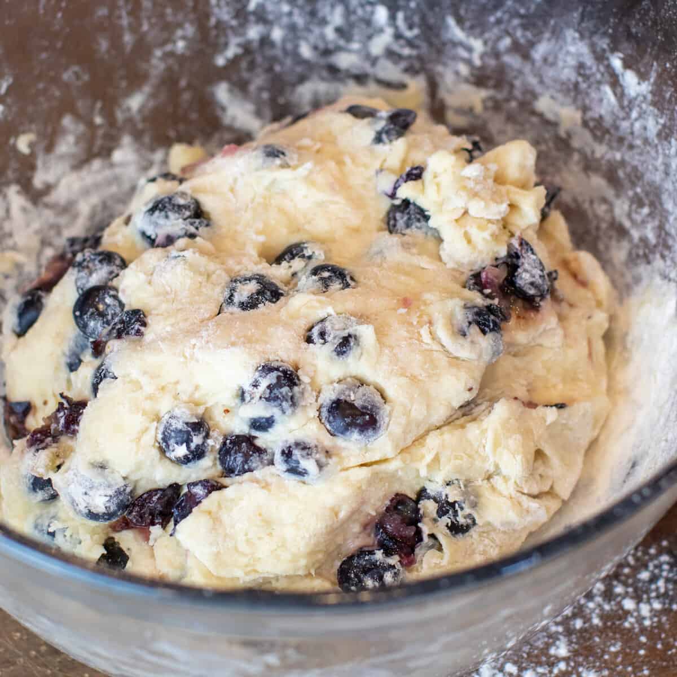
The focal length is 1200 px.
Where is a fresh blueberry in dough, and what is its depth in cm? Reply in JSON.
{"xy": [170, 219], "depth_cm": 24.9}
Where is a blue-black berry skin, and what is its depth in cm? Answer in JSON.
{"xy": [97, 311], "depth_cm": 24.0}
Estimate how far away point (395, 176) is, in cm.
25.5
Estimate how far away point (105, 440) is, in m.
0.225
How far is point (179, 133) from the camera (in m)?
0.304
